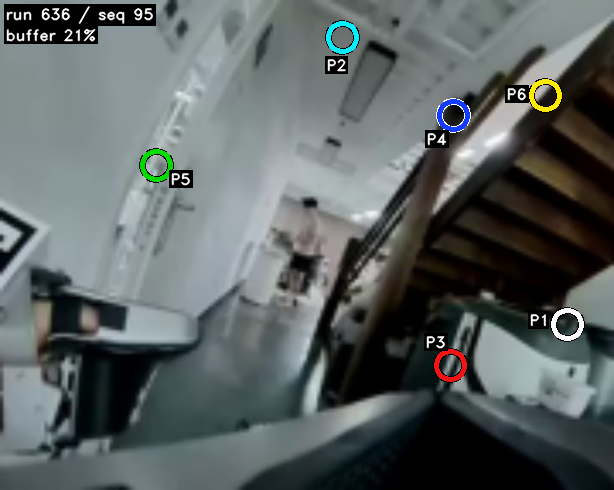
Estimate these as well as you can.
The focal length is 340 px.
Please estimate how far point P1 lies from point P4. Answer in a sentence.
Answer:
The distance of point P1 from point P4 is about 1.7 meters.
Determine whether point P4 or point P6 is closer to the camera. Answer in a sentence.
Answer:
Of point P4 and point P6, the one in front from the camera's view is point P6.
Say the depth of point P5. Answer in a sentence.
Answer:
The camera depth at point P5 is 1.3 meters.
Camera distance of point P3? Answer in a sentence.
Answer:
The z-distance from the camera to point P3 is 1.2 meters.
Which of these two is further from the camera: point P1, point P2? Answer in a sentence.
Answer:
Of point P1 and point P2, the one sitting further away is point P2.
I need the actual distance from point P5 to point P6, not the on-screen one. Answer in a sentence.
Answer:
The segment joining point P5 and point P6 has a length of 1.7 meters.
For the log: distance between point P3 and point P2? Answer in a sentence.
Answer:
As the crow flies, point P3 to point P2 is 2.4 meters.
